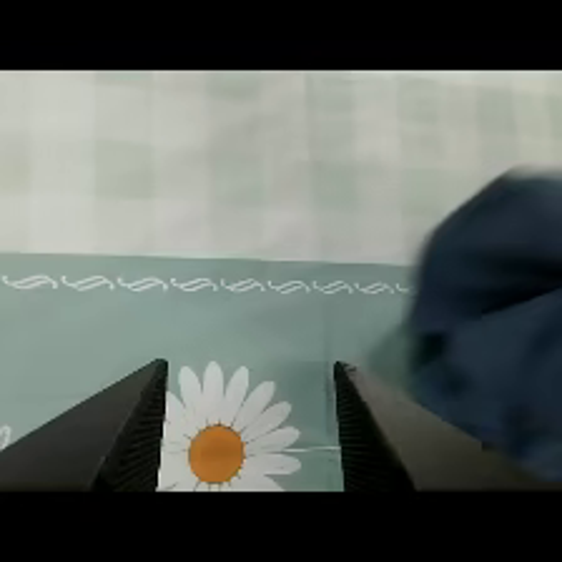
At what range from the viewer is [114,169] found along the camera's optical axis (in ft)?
1.317

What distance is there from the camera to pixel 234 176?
0.429 metres

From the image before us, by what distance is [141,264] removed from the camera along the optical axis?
0.398 meters

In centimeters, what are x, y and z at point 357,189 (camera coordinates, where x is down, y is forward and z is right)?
(-7.8, 46.2, 7.3)

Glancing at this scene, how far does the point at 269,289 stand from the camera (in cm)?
42.6

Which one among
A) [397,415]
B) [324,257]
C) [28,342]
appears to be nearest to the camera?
[397,415]

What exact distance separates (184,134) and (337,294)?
159 millimetres

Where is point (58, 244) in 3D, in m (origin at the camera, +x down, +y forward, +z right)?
(-0.029, 0.383, -0.129)

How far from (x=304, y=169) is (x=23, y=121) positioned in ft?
0.642

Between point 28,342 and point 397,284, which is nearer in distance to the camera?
point 28,342

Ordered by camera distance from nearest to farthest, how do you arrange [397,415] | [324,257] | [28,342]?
[397,415]
[28,342]
[324,257]

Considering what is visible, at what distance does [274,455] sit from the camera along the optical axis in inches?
16.15

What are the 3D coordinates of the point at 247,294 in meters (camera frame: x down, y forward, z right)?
(0.003, 0.420, -0.010)

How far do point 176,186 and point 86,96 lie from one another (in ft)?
0.274

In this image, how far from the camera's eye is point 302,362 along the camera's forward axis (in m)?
0.426

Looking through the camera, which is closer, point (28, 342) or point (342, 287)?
point (28, 342)

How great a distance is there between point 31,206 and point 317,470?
0.850 feet

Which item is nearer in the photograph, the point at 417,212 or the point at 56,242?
the point at 56,242

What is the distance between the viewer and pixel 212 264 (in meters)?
0.415

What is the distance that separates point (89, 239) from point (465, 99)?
0.334 m

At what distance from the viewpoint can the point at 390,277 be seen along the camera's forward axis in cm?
46.0

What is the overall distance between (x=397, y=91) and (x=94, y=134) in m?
0.245

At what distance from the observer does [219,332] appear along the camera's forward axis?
0.409 meters
